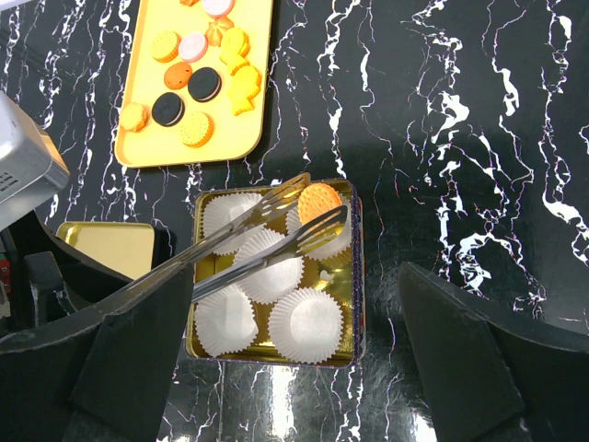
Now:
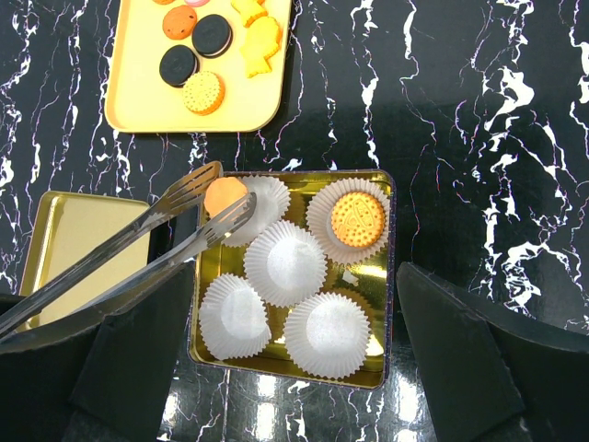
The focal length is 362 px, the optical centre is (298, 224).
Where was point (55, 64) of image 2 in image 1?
[74, 117]
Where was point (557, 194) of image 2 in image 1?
[496, 191]
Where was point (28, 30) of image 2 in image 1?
[52, 91]
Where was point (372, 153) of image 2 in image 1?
[340, 169]
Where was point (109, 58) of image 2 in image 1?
[119, 108]
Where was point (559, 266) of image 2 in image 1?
[503, 251]
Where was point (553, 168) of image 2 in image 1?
[490, 169]
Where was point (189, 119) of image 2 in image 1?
[185, 152]
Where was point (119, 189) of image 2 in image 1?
[126, 216]
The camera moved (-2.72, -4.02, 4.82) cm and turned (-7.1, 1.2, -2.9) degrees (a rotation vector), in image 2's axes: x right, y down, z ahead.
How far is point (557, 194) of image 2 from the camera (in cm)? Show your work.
In image 1: (496, 191)
Lens distortion: small
Corrected for the turn = (496, 191) rotated by (7.1, -1.2, 2.9) degrees = (492, 156)
Shift in x = 492 - 557 = -65 px
Pixels from centre = 492 - 298 = 194 px
Depth = (focal length * move right - pixels from centre * move ahead) / shift = (362 * (-2.72) - 194 * 4.82) / (-65) = (-984.64 - 935.08) / (-65) = -1919.72 / (-65) = 29.5 cm
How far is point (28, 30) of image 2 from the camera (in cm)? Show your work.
In image 1: (52, 91)
Lens distortion: small
Corrected for the turn = (52, 91) rotated by (7.1, -1.2, 2.9) degrees = (35, 21)
Shift in y = 21 - 30 = -9 px, too small to triangulate
Depth ~ 49.5 cm
